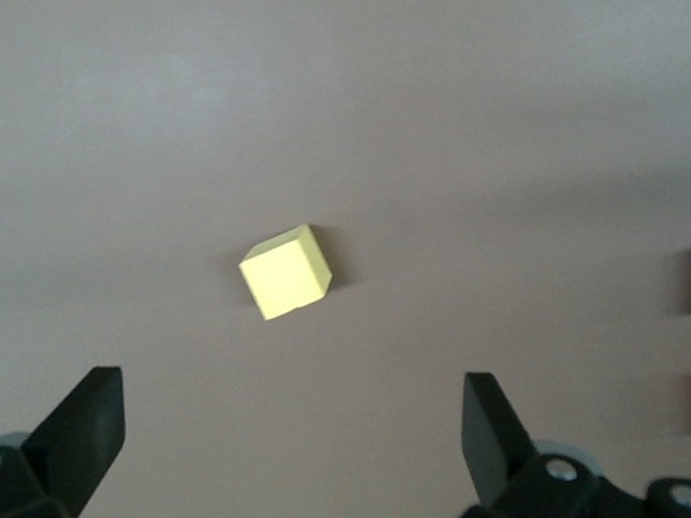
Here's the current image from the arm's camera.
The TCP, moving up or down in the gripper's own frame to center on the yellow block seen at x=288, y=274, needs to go 2 inches down.
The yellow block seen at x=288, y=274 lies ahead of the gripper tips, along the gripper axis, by 14 inches.
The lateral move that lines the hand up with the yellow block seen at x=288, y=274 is 1 inch left.
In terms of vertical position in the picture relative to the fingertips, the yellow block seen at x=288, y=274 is further up.
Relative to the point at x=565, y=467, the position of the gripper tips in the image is higher.
